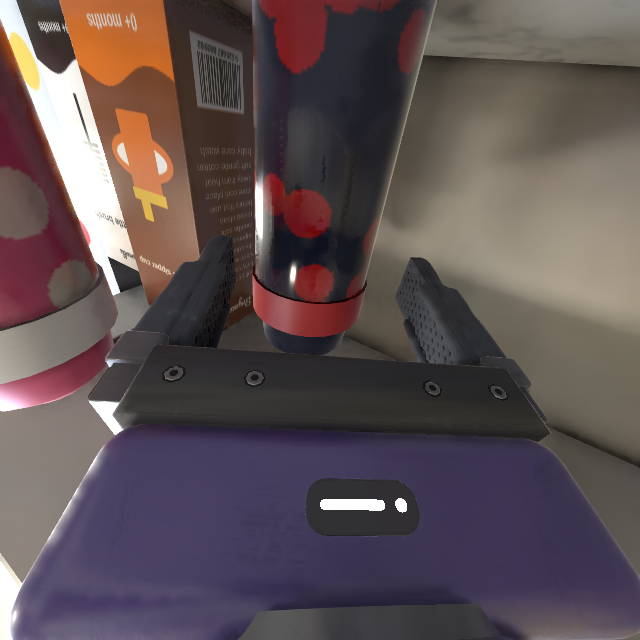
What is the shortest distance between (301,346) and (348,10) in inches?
6.15

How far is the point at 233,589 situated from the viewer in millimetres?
35

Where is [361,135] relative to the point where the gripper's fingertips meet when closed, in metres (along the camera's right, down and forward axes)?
(0.017, -0.049, -0.039)

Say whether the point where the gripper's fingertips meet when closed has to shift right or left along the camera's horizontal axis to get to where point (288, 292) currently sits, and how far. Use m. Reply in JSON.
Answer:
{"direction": "left", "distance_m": 0.019}

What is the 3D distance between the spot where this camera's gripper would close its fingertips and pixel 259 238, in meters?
0.040

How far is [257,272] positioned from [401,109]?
0.364 ft

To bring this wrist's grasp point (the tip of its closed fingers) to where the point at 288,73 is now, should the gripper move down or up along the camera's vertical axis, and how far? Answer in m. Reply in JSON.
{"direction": "up", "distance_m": 0.066}

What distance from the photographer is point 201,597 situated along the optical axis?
35 mm

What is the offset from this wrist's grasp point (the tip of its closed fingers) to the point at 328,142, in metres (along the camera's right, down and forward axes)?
(0.003, -0.045, -0.040)

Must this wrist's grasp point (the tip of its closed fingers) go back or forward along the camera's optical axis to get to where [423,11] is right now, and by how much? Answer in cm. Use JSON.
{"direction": "back", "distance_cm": 5.2}

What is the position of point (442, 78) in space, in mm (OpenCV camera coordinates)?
(107, -212, 234)

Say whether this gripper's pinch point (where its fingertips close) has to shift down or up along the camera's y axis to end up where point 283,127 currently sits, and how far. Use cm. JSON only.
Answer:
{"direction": "up", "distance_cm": 5.3}

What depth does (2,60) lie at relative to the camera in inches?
3.32

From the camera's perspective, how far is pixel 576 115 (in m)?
0.207

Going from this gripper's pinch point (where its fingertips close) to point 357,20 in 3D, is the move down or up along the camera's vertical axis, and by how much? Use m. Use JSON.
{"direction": "up", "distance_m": 0.073}

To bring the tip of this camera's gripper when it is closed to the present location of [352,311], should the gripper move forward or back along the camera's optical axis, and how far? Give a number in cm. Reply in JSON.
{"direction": "forward", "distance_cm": 2.3}

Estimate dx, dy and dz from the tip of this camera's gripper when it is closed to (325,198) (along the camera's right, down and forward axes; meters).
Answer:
(0.002, -0.028, -0.027)

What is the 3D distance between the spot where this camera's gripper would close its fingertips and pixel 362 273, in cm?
2.9

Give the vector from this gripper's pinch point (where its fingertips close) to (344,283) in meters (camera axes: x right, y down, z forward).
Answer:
(0.014, 0.007, 0.005)

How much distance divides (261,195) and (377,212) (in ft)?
0.202
